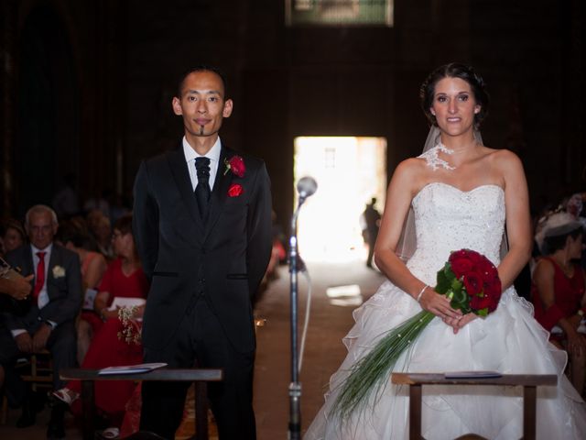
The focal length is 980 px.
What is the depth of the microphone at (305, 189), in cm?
354.3
